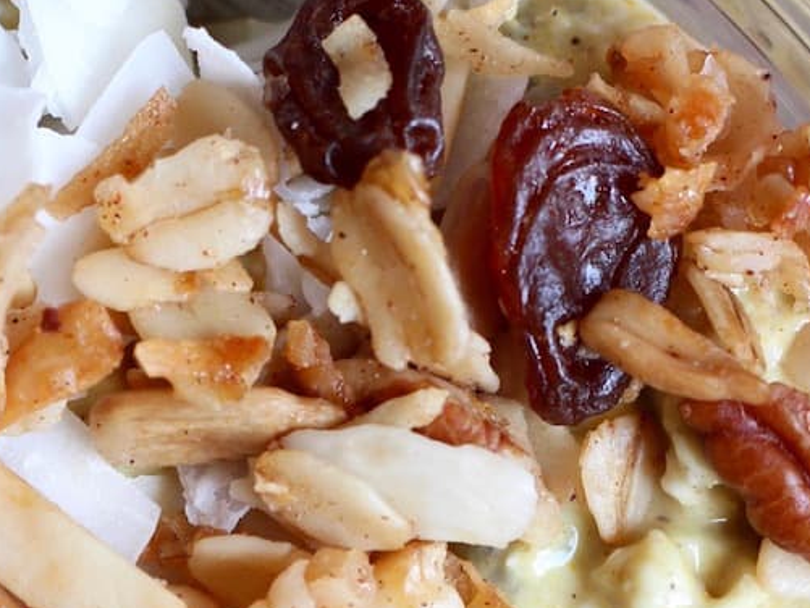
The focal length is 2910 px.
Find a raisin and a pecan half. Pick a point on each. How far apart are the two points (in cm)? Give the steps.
Raisin: pixel (569, 240), depth ≈ 13.1 cm
Pecan half: pixel (805, 482), depth ≈ 13.1 cm
Offset across the image ≈ 1.5 cm
Depth offset = 13.1 − 13.1 = 0.0 cm
Straight-line distance = √(offset across the image² + depth offset²) = √(1.5² + 0.0²) = 1.5 cm
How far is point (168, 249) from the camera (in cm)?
12.8
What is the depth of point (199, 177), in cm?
12.9
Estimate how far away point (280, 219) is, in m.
0.13
